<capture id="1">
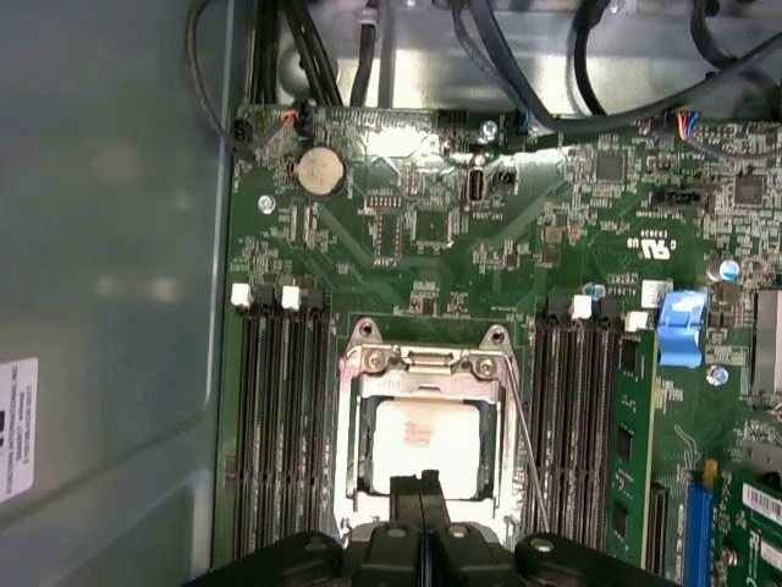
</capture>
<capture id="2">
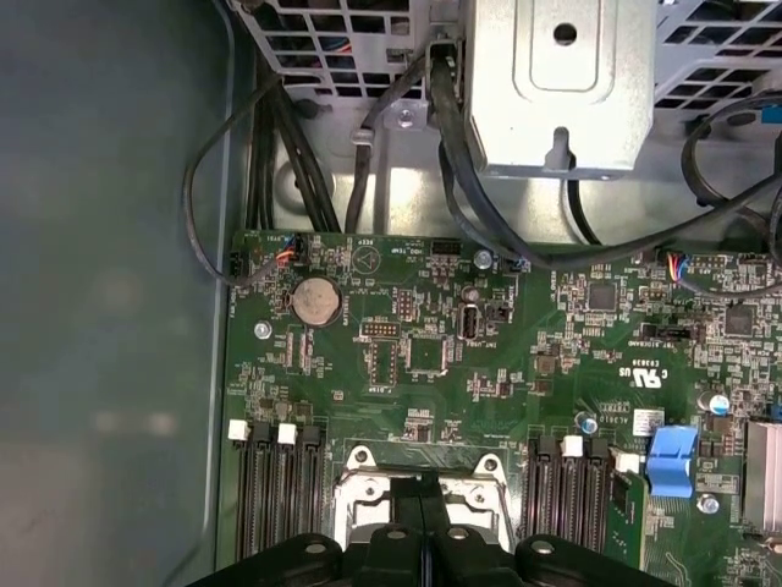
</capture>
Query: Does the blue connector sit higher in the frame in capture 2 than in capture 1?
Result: no
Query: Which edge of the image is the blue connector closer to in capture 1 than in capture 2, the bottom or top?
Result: top
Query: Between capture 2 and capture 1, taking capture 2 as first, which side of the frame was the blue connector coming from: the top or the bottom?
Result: the bottom
